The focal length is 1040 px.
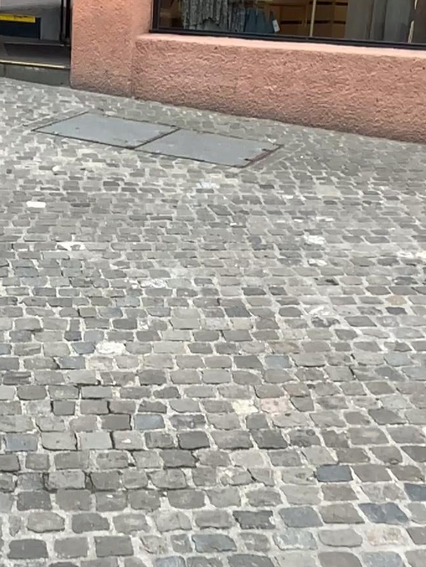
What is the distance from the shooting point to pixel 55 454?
2.85m

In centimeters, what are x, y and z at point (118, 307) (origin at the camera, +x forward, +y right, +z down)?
(381, -35, 9)

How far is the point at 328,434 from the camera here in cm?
305

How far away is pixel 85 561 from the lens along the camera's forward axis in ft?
7.87

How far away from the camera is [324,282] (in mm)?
4170

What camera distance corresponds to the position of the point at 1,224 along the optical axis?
4.58 metres

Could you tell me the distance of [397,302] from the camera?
402cm

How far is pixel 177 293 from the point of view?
398 centimetres

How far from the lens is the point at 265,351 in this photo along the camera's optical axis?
11.6 ft

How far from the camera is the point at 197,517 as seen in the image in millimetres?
2609
